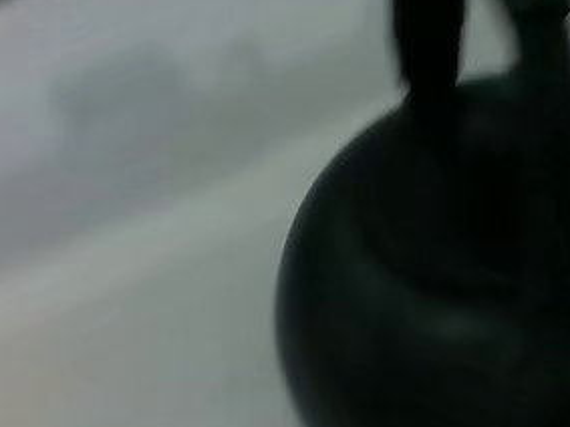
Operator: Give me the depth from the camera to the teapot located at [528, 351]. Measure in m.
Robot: Approximately 0.248m.
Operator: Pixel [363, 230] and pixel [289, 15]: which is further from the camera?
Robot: Pixel [289, 15].
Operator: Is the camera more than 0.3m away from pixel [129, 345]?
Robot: Yes.
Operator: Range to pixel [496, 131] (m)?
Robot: Approximately 0.270m.
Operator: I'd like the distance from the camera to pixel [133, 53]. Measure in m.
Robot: Approximately 0.496m.
